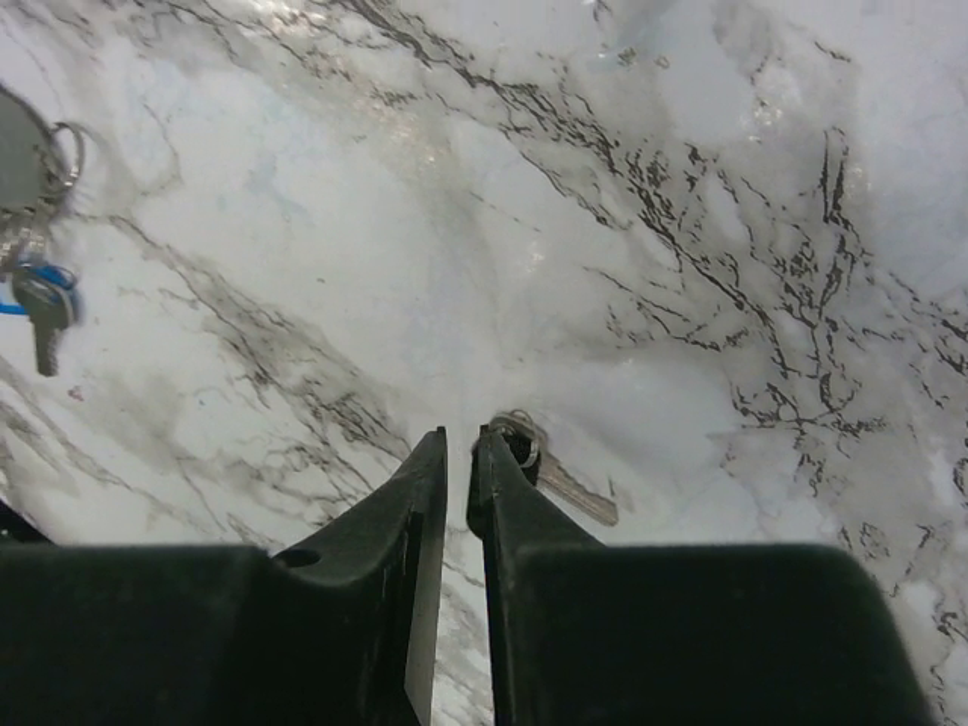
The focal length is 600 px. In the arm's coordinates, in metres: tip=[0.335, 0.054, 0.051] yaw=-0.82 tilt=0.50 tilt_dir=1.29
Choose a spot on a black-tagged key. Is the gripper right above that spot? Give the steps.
Black-tagged key: pixel (49, 303)
Going straight down, the gripper lands at: (501, 379)
Error right in the picture ≈ -0.172 m
Error up in the picture ≈ 0.011 m
Picture right, in the arm's axes = (cos(yaw), sin(yaw)) = (cos(-0.82), sin(-0.82)) = (0.682, -0.731)
Picture up, in the arm's axes = (-sin(yaw), cos(yaw)) = (0.731, 0.682)
Move = error right × picture right + error up × picture up = -0.172 × (0.682, -0.731) + 0.011 × (0.731, 0.682) = (-0.109, 0.133) m
Target = tip + move = (0.335, 0.054) + (-0.109, 0.133) = (0.226, 0.187) m
Length of the move = √((-0.109)² + 0.133²) = 0.172 m
Lined up (within 0.02 m)? 0.172 ≥ 0.02, so no
